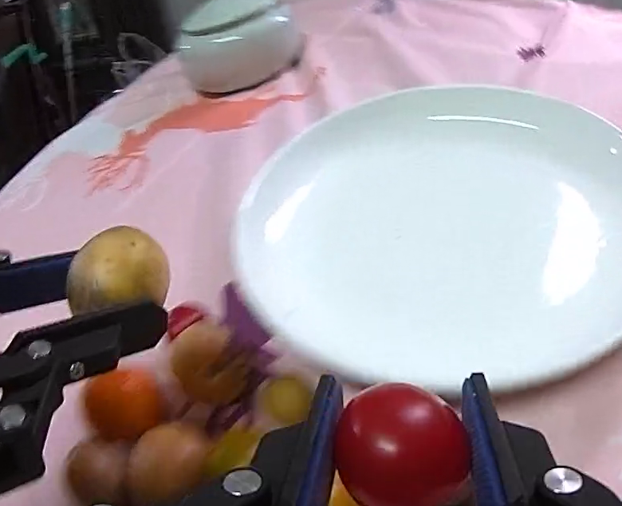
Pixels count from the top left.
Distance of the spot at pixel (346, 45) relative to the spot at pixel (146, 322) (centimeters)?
43.8 centimeters
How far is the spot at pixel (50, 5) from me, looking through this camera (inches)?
54.7 inches
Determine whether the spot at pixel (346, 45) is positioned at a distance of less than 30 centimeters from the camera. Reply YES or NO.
NO
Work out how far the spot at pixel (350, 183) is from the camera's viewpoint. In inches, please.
13.2 inches
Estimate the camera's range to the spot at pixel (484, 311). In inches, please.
9.3 inches
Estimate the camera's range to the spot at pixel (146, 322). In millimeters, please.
152 millimeters
